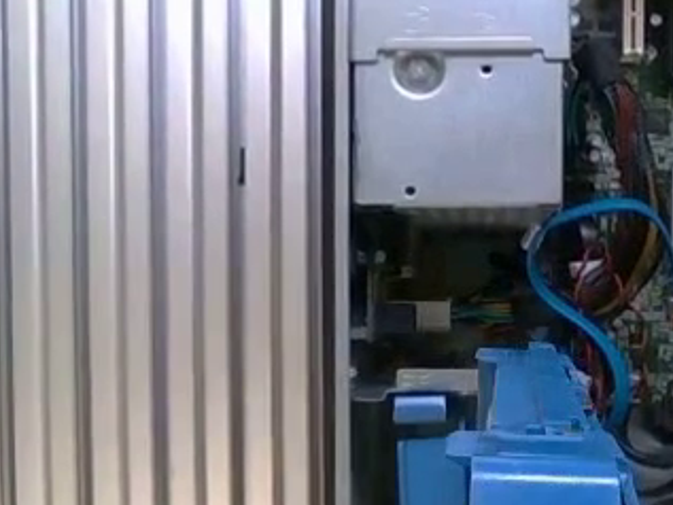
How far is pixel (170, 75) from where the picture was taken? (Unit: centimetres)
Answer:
43.2
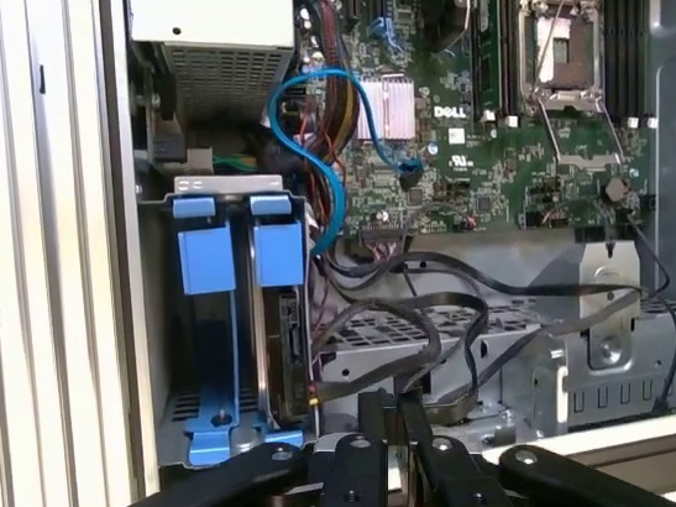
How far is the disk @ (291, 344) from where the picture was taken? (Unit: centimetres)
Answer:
21.9
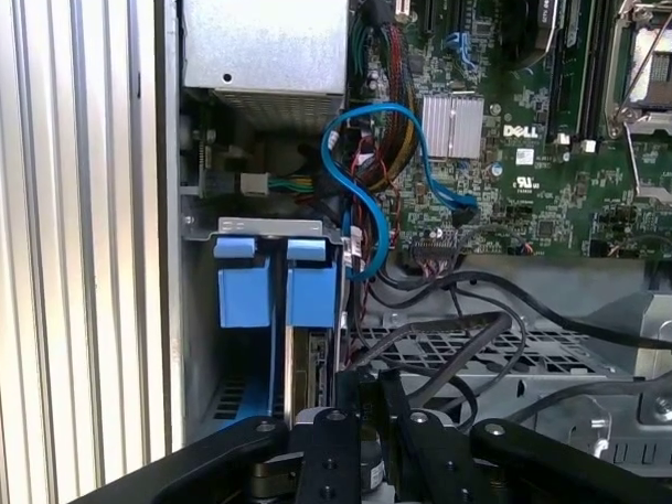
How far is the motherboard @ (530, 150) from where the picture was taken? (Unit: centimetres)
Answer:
32.6
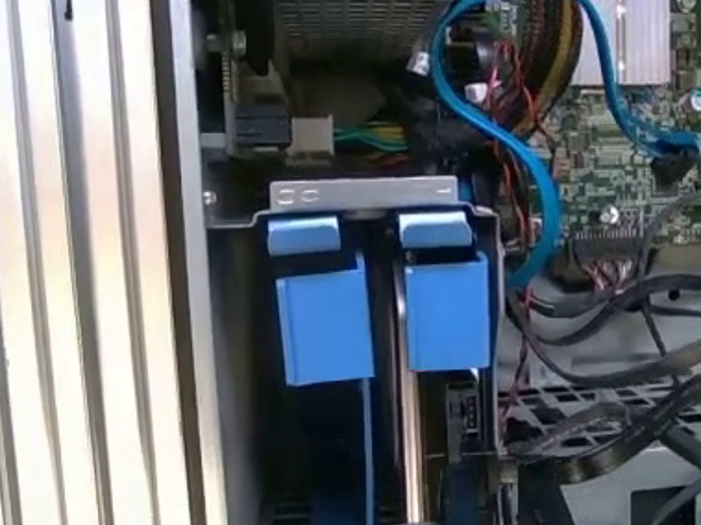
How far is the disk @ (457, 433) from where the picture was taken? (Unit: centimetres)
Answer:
18.4
